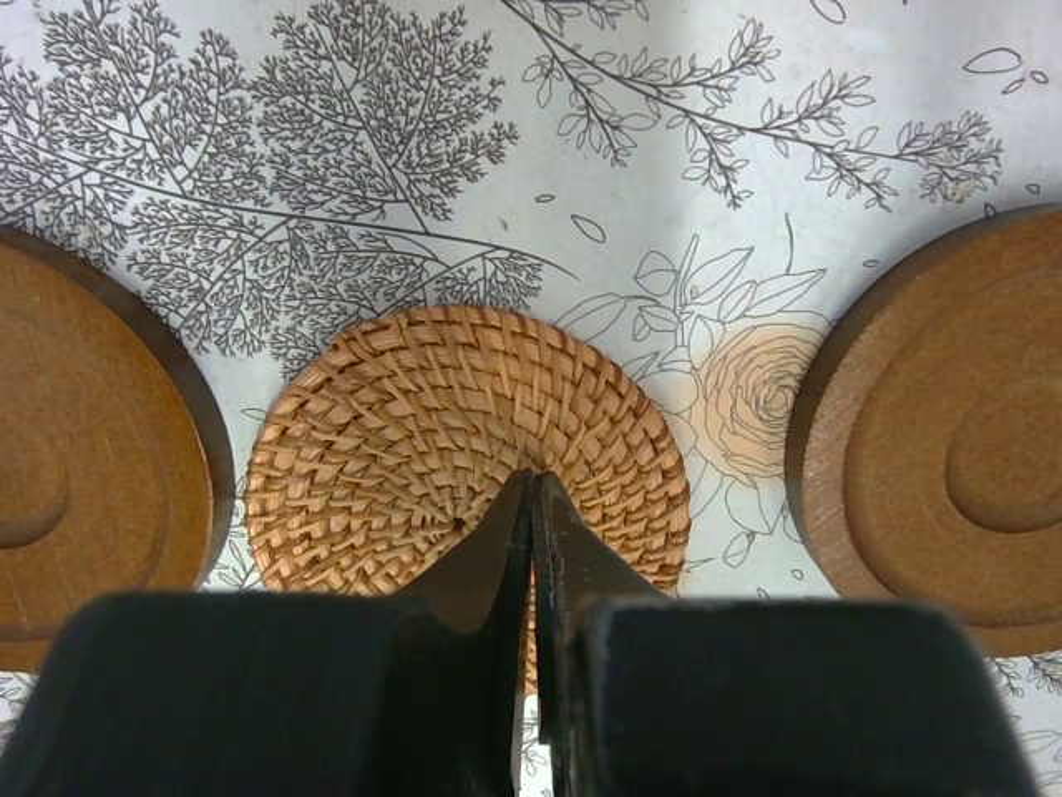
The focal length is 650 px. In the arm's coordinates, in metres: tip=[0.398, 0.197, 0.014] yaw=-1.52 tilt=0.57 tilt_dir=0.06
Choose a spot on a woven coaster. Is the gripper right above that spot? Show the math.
Woven coaster: pixel (385, 452)
Going straight down, the gripper lands at: (534, 472)
Offset right in the image ≈ -0.035 m
Offset up in the image ≈ 0.007 m
Image right, in the arm's axes = (cos(yaw), sin(yaw)) = (cos(-1.52), sin(-1.52)) = (0.051, -0.999)
Image up, in the arm's axes = (-sin(yaw), cos(yaw)) = (0.999, 0.051)
Move = offset right · image right + offset up · image up = -0.035 · (0.051, -0.999) + 0.007 · (0.999, 0.051) = (0.005, 0.035) m
Goal = tip + move = (0.398, 0.197) + (0.005, 0.035) = (0.403, 0.232) m
Distance to move = √(0.005² + 0.035²) = 0.035 m
Lined up (within 0.02 m)? 0.035 ≥ 0.02, so no
